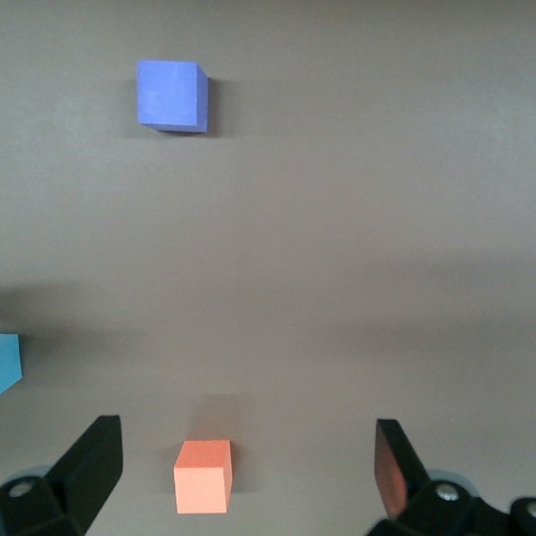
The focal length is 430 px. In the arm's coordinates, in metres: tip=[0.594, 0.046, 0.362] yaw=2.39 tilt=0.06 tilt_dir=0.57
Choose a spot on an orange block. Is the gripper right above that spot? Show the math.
Orange block: pixel (202, 468)
Where the gripper would land: (273, 266)
Error right in the picture ≈ -0.088 m
Error up in the picture ≈ -0.237 m
Picture right, in the arm's axes = (cos(yaw), sin(yaw)) = (cos(2.39), sin(2.39)) = (-0.731, 0.683)
Picture up, in the arm's axes = (-sin(yaw), cos(yaw)) = (-0.683, -0.731)
Move = error right * picture right + error up * picture up = -0.088 * (-0.731, 0.683) + (-0.237) * (-0.683, -0.731) = (0.226, 0.113) m
Target = tip + move = (0.594, 0.046) + (0.226, 0.113) = (0.820, 0.159) m
Length of the move = sqrt(0.226^2 + 0.113^2) = 0.253 m
Lined up (within 0.02 m)? 0.253 >= 0.02, so no
